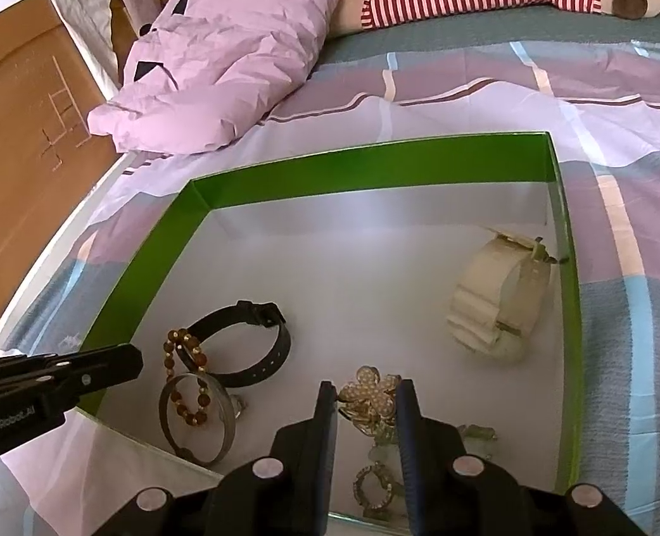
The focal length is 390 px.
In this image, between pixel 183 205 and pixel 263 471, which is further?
pixel 183 205

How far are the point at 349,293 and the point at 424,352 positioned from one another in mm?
71

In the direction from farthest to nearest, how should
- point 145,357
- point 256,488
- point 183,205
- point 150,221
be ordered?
point 150,221 > point 183,205 > point 145,357 > point 256,488

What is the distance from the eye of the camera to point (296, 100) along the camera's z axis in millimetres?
576

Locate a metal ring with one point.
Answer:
[197,418]

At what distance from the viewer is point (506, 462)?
150 millimetres

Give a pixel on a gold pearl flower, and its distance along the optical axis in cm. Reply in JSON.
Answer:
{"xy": [367, 399], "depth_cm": 12.7}

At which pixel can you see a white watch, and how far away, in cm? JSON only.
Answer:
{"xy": [501, 300], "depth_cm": 14.9}

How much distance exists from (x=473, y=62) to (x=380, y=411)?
1.653 ft

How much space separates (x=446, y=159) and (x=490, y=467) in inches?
7.64

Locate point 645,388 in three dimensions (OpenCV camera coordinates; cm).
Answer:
(15.6, 5.8, 14.0)

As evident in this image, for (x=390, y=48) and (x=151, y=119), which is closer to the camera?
(x=151, y=119)

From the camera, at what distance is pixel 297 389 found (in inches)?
8.80

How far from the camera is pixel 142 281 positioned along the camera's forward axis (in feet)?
0.884

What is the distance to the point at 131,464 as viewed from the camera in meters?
0.227

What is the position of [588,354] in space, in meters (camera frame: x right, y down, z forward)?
(0.134, 0.043, 0.167)

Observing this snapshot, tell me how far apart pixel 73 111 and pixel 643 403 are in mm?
884

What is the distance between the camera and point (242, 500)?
65 mm

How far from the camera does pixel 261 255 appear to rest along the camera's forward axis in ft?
1.064

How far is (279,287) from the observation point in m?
0.289
